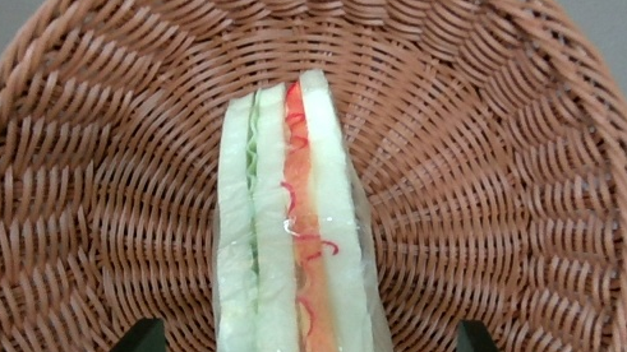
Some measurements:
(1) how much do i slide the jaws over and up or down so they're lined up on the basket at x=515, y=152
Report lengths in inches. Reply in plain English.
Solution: 3.7 inches right and 1.9 inches up should do it.
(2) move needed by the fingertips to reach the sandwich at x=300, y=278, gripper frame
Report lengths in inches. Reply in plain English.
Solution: Travel 0.2 inches left, 0.7 inches up and 0.1 inches back.
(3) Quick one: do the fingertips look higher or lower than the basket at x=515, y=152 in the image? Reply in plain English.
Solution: The fingertips are lower in the image.
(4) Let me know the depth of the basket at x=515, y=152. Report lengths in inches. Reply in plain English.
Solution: I'd estimate 9.6 inches.
